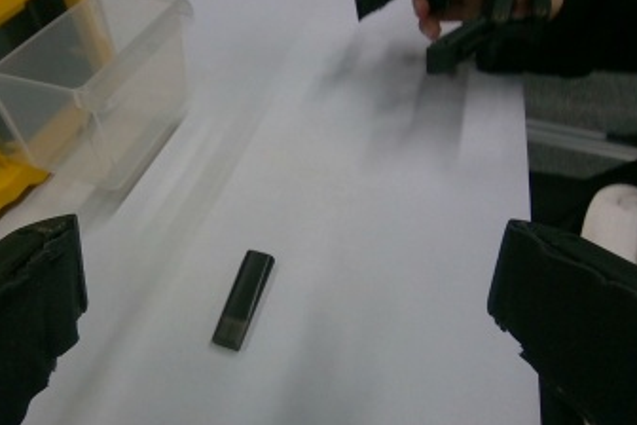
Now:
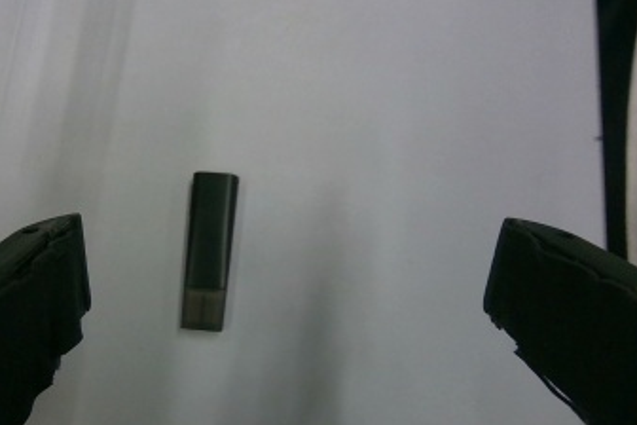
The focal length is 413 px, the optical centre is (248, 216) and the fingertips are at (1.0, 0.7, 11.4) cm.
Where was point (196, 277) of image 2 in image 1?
[232, 309]
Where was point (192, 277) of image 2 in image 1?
[229, 309]
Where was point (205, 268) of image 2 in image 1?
[240, 303]
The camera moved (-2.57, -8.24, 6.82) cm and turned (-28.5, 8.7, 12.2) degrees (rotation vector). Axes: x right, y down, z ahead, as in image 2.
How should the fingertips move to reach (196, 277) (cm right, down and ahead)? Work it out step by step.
In image 1: (232, 309)
Lens distortion: small
With the camera's turn undone = (232, 309) rotated by (28.5, -8.7, -12.2) degrees = (165, 109)
Disparity in y = 109 - 277 = -168 px
Pixels from centre = 109 - 216 = -107 px
Depth = (focal length * move down - pixels from centre * move ahead) / disparity = (413 * (-8.24) - (-107) * 6.82) / (-168) = (-3403.12 - (-729.74)) / (-168) = -2673.38 / (-168) = 15.9 cm
Right of the camera = (x - centre x) * depth / focal length = (196 - 248) * 15.9 / 413 = -2.0 cm
Down from the camera = (y - centre y) * depth / focal length = (277 - 216) * 15.9 / 413 = 2.3 cm
Offset = (right, down, depth) - fingertips = (-2.0, 2.3, 15.9) - (1.0, 0.7, 11.4) = (-3.0, 1.6, 4.5) cm
Would closing now pinch that exact spot? no
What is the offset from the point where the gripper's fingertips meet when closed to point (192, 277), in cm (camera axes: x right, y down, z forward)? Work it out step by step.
In image 1: (229, 309)
Lens distortion: small
With the camera's turn undone = (229, 309) rotated by (28.5, -8.7, -12.2) degrees = (162, 109)
Disparity in y = 109 - 277 = -168 px
Pixels from centre = 109 - 216 = -107 px
Depth = (focal length * move down - pixels from centre * move ahead) / disparity = (413 * (-8.24) - (-107) * 6.82) / (-168) = (-3403.12 - (-729.74)) / (-168) = -2673.38 / (-168) = 15.9 cm
Right of the camera = (x - centre x) * depth / focal length = (192 - 248) * 15.9 / 413 = -2.2 cm
Down from the camera = (y - centre y) * depth / focal length = (277 - 216) * 15.9 / 413 = 2.3 cm
Offset = (right, down, depth) - fingertips = (-2.2, 2.3, 15.9) - (1.0, 0.7, 11.4) = (-3.2, 1.6, 4.5) cm
Would closing now pinch that exact spot? no
